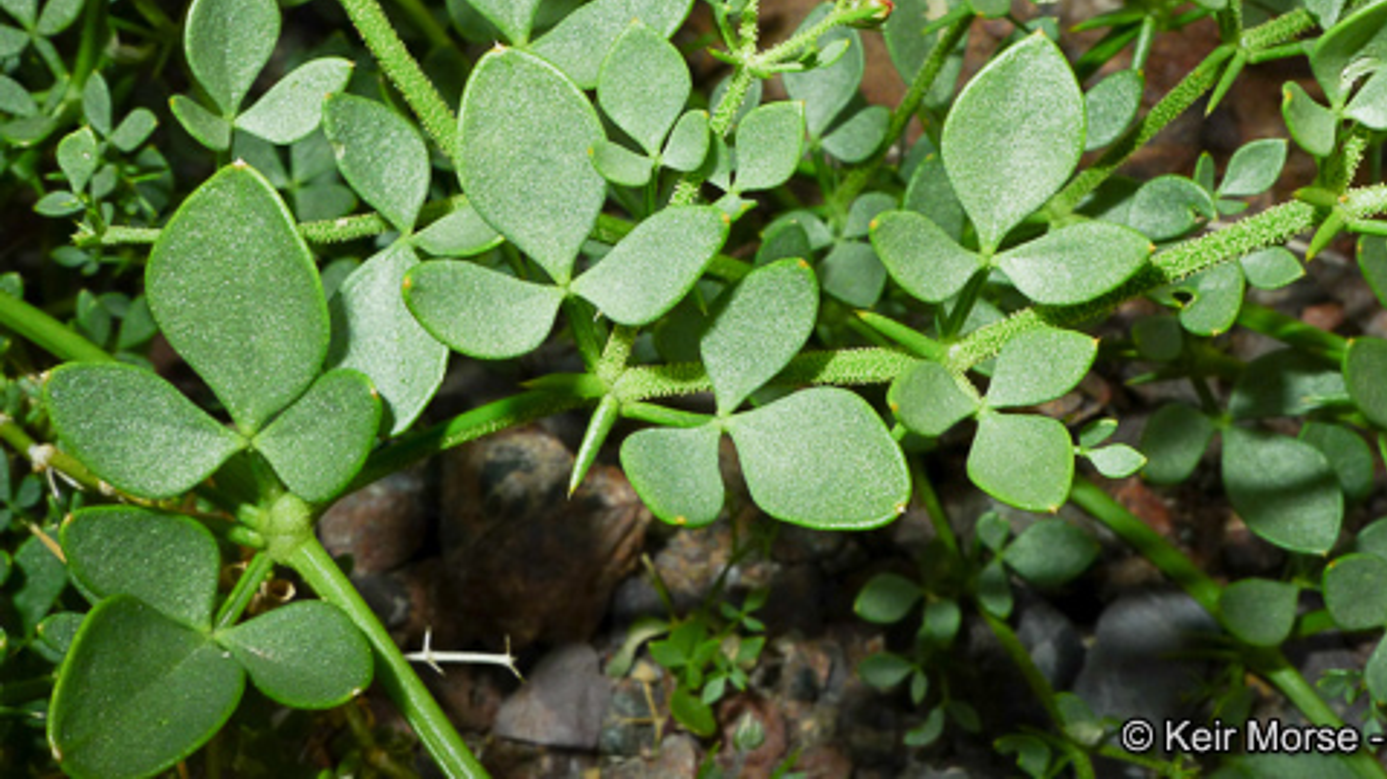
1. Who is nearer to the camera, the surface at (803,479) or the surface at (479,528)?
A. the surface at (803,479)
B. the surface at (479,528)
A.
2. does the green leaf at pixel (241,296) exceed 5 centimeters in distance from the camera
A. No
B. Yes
B.
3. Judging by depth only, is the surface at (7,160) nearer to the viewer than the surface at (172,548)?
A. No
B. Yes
A.
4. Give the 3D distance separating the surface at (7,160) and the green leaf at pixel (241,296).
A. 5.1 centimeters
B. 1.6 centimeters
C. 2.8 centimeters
A.
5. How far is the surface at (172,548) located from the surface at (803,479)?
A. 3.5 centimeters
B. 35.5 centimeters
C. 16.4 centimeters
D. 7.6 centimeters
A.
